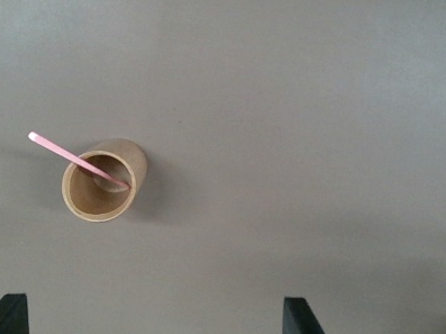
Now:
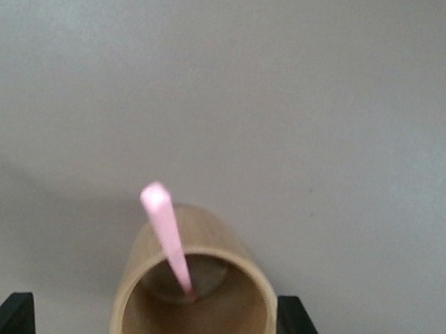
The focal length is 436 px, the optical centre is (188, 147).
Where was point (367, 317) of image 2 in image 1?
[232, 168]
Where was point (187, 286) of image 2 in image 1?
[104, 175]
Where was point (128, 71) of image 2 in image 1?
[54, 79]
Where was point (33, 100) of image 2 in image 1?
[12, 112]
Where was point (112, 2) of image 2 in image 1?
[32, 45]
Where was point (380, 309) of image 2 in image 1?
[238, 161]
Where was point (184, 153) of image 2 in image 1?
[99, 112]
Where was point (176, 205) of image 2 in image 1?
[105, 141]
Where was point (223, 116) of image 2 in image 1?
[112, 85]
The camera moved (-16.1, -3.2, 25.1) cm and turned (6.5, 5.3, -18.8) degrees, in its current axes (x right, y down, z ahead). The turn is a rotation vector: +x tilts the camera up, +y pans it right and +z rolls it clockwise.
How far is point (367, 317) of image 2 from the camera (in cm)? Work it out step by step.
In image 1: (232, 168)
Lens distortion: small
Without the rotation = (232, 168) rotated by (-6.5, -5.3, 18.8) degrees = (175, 224)
Shift in x = 175 - 367 = -192 px
Pixels from centre = 175 - 188 = -13 px
Depth = (focal length · move right - pixels from centre · move ahead) / shift = (436 · (-16.1) - (-13) · 25.1) / (-192) = (-7019.6 - (-326.3)) / (-192) = -6693.3 / (-192) = 34.9 cm
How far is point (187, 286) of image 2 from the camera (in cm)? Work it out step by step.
In image 1: (104, 175)
Lens distortion: small
Without the rotation = (104, 175) rotated by (-6.5, -5.3, 18.8) degrees = (48, 189)
Shift in x = 48 - 187 = -139 px
Pixels from centre = 48 - 188 = -140 px
Depth = (focal length · move right - pixels from centre · move ahead) / shift = (436 · (-16.1) - (-140) · 25.1) / (-139) = (-7019.6 - (-3514)) / (-139) = -3505.6 / (-139) = 25.2 cm
